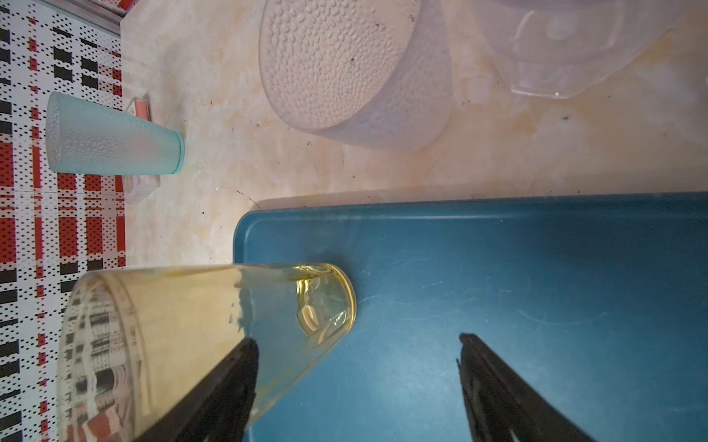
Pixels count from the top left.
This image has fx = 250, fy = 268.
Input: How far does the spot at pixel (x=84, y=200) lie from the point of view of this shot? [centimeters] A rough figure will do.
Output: Estimated at 48 centimeters.
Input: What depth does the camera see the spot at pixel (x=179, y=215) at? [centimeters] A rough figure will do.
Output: The spot at pixel (x=179, y=215) sits about 36 centimeters away.
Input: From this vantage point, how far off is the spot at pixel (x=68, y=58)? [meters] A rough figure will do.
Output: Depth: 0.47 meters.
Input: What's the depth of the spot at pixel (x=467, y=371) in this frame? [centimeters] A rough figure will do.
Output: 9 centimeters, roughly.
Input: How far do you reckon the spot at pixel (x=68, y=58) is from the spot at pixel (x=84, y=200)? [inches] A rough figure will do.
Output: I'd say 10 inches.
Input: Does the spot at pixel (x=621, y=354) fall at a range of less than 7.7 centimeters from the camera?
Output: no
